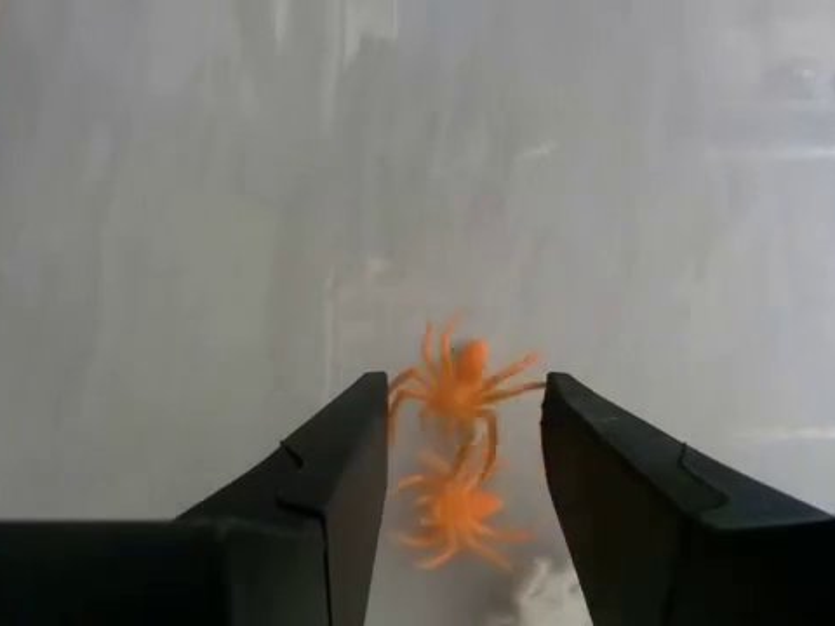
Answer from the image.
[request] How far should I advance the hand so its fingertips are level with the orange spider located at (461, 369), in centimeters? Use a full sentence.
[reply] For the fingertips to be even with the orange spider located at (461, 369), the arm must advance 4.2 centimeters.
